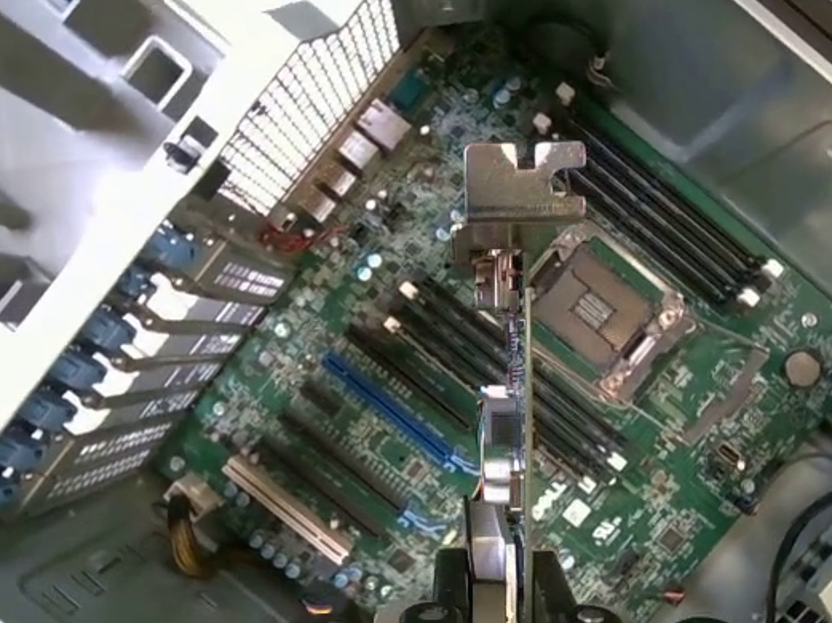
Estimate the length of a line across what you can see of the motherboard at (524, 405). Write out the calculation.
Physical size ≈ 28.9 cm
Opposite edges: (311, 236), (708, 551)
Apparent size = sqrt((708 - 311)^2 + (551 - 236)^2) = 507 px
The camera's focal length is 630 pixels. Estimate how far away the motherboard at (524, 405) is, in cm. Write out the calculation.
Depth = focal length * physical size / apparent size = 630 * 28.9 / 507 = 35.9 cm
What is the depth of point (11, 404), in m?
0.211
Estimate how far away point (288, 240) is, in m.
0.334
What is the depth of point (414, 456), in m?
0.362
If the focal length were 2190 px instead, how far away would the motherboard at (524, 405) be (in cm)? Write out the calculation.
Depth = focal length * physical size / apparent size = 2190 * 28.9 / 507 = 124.8 cm
